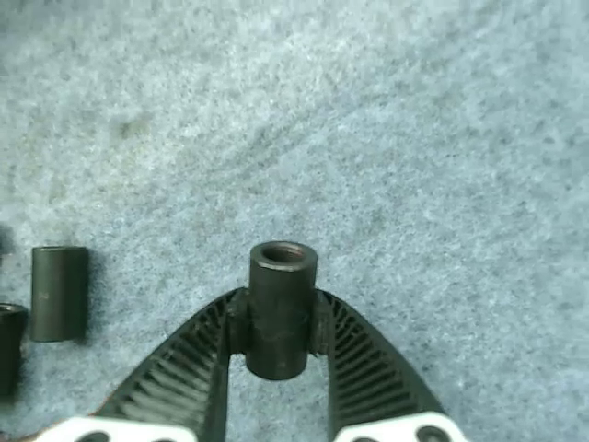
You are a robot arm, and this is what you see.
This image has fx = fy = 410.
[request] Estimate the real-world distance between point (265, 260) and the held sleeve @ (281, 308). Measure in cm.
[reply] 1.3 centimetres.
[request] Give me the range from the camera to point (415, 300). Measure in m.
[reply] 0.150 metres.
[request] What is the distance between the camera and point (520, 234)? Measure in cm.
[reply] 14.7 centimetres.
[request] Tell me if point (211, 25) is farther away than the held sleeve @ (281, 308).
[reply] Yes.
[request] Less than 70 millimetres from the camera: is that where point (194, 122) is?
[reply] No.
